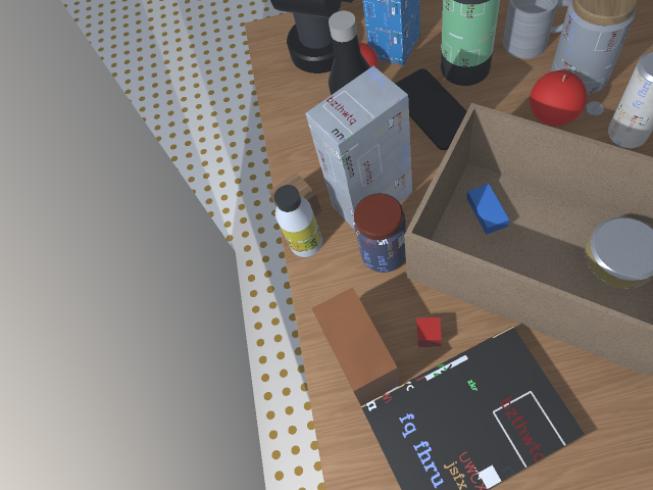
farther from camera (the block at pixel x=357, y=346 vs the point at x=299, y=141) - the point at x=299, y=141
measured depth of the jar at pixel x=381, y=232 - 64.1 cm
the bottle at pixel x=297, y=222 camera depth - 68.4 cm
viewer distance to the can at pixel x=645, y=98 - 67.0 cm
the point at x=651, y=135 z-depth - 76.1 cm
the point at x=639, y=216 camera range - 70.1 cm
